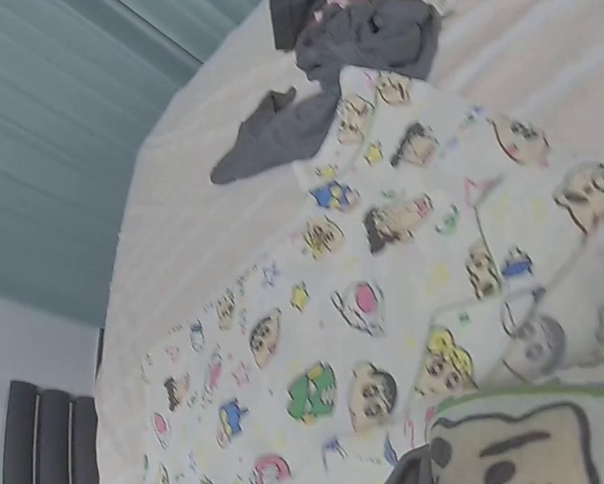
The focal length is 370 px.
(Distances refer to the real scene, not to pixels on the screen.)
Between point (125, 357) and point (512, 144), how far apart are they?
678mm

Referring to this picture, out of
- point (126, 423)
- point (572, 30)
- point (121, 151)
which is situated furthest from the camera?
point (121, 151)

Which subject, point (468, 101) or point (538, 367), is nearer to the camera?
point (538, 367)

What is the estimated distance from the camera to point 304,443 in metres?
0.253

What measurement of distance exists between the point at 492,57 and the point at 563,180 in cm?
16.6

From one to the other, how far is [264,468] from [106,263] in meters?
2.031

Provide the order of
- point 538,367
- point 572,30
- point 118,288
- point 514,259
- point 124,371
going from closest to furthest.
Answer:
point 538,367 → point 514,259 → point 572,30 → point 124,371 → point 118,288

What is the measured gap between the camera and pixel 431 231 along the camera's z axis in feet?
0.801

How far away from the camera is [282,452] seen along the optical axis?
26.7 centimetres

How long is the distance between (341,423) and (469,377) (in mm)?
100

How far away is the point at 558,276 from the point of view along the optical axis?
0.156 metres

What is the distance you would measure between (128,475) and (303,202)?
1.555 feet

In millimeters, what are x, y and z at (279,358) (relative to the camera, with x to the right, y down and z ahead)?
(-22, 98, 314)

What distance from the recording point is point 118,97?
148.4 centimetres

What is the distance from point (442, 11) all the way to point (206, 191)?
44.0 cm

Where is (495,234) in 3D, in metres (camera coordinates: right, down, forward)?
(0.107, -0.005, 0.187)

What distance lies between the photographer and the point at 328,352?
0.274 meters

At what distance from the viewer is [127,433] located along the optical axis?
53.4 cm

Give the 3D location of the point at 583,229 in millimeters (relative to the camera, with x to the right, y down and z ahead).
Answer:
(138, -8, 147)

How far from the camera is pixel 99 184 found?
5.648 ft

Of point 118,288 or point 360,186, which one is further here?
point 118,288

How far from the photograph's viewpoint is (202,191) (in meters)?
0.632

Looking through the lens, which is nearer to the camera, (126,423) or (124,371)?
(126,423)
